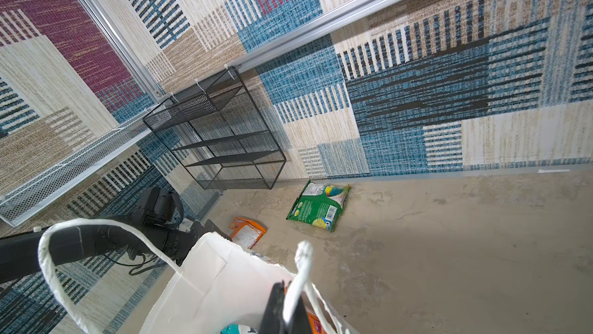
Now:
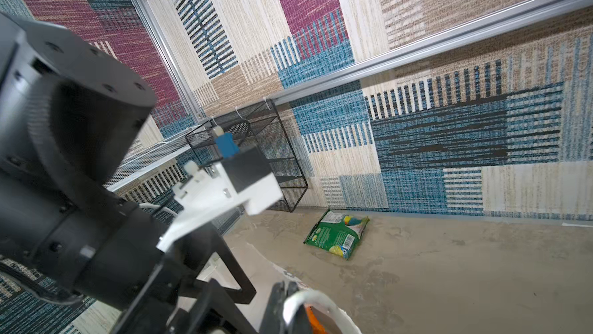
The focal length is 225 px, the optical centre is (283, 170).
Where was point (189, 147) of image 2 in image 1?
[149, 130]
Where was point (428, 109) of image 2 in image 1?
[406, 62]
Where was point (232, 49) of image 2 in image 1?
[180, 8]
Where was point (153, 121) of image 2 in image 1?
[102, 105]
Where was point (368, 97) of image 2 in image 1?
[341, 54]
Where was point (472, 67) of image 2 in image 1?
[453, 8]
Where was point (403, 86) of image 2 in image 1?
[378, 37]
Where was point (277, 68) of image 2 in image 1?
[235, 28]
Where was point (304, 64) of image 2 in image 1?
[267, 21]
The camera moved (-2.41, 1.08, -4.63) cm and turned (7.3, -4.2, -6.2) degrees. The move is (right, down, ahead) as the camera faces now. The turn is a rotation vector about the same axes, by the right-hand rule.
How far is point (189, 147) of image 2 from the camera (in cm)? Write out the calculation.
Same point in image 1: (149, 130)
Lens distortion: small
With the camera's turn undone = (149, 130) rotated by (-7.3, 4.2, 6.2) degrees = (176, 147)
Disparity in x = 176 − 189 = -13 px
Pixels from centre = 176 − 283 = -107 px
Depth = (focal length × move right − pixels from centre × move ahead) ÷ disparity = (225 × (-2.41) − (-107) × (-4.63)) ÷ (-13) = (-542.25 − 495.41) ÷ (-13) = -1037.66 ÷ (-13) = 79.8 cm
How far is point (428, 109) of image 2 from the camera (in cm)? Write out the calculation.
Same point in image 1: (406, 62)
Lens distortion: small, but non-square pixels can throw off triangulation
Depth ≈ 49.8 cm
